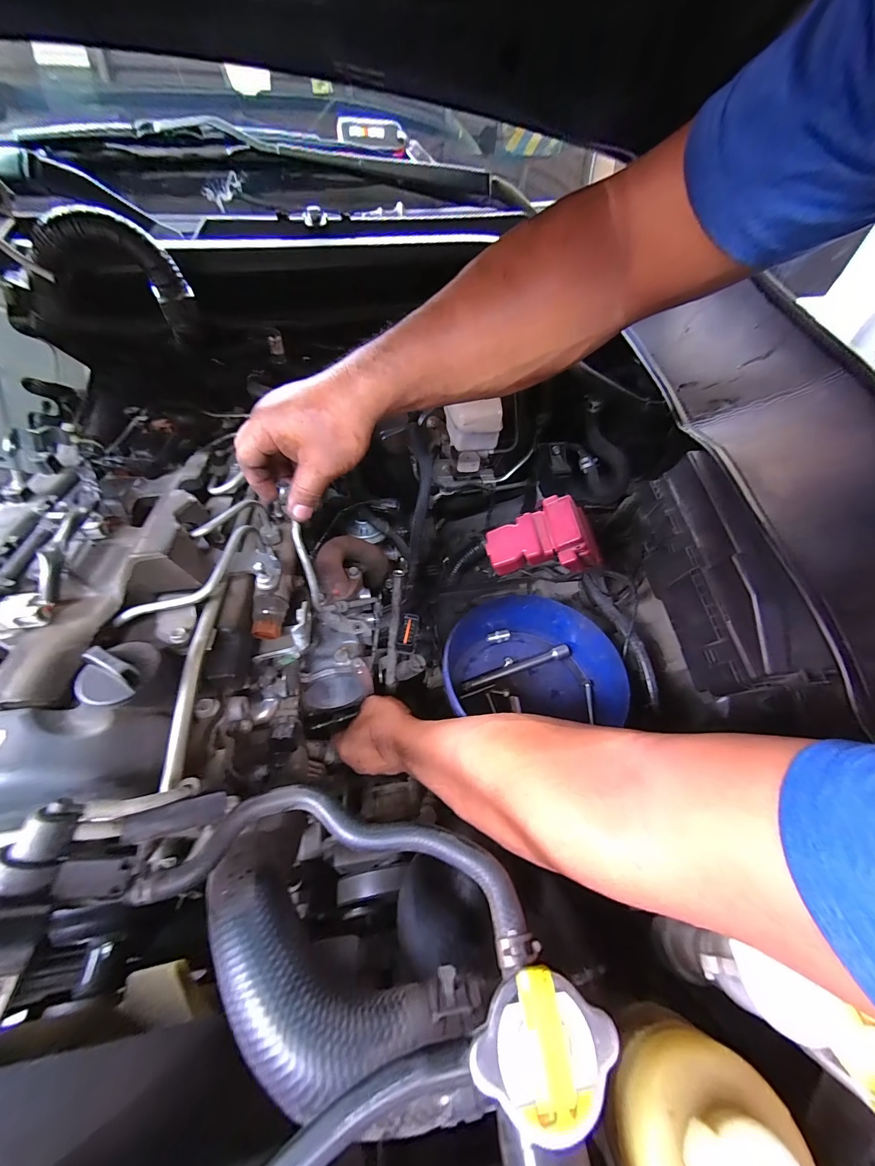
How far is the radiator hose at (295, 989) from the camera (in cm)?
20.7
